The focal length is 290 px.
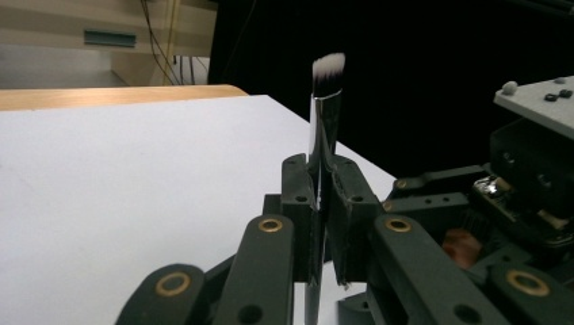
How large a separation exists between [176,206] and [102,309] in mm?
111

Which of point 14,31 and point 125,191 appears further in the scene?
point 14,31

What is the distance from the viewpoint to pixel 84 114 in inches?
14.22

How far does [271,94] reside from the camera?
142.5cm

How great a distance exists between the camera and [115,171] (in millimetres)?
299

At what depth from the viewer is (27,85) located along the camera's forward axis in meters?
1.447

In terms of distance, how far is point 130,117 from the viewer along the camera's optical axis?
1.285ft

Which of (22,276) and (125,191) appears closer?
(22,276)

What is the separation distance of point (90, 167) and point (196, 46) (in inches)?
62.42

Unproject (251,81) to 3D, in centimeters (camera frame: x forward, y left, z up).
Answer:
(150.0, 18.6, 41.1)

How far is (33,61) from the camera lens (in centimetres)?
166.6

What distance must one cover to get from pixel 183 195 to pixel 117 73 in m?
1.972

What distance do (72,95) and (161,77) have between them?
1294mm

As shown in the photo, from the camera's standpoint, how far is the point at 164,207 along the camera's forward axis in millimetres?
280

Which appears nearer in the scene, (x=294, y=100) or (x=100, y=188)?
(x=100, y=188)

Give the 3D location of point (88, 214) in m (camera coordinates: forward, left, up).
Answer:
(0.246, 0.168, -0.044)

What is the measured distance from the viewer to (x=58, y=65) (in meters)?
1.722
